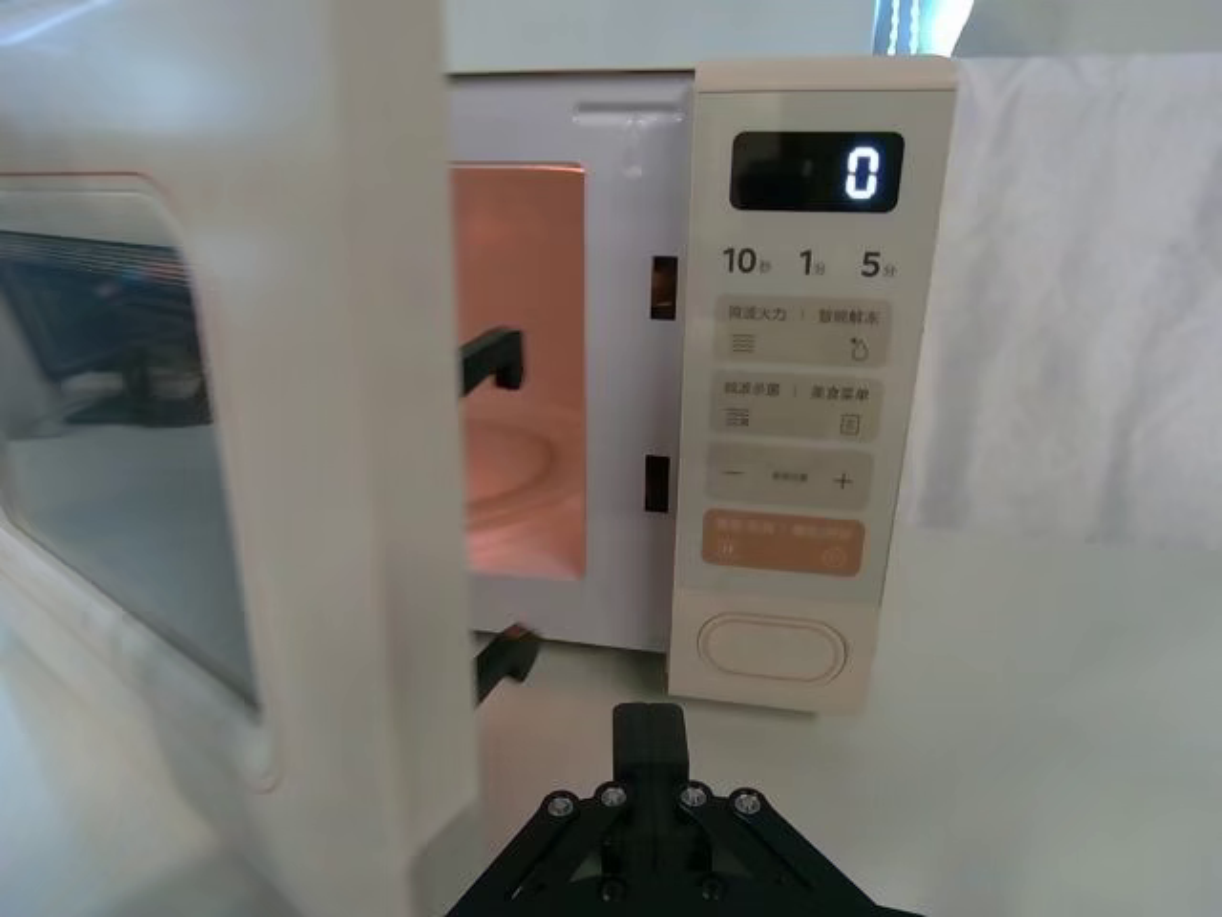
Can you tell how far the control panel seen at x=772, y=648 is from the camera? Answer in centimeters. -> I'd say 29.5 centimeters.
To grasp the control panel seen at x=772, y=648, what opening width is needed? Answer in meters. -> The control panel seen at x=772, y=648: about 0.076 meters.
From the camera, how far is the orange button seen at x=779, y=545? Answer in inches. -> Somewhere near 11.0 inches.
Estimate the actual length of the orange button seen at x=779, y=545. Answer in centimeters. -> About 5.7 centimeters, I think.
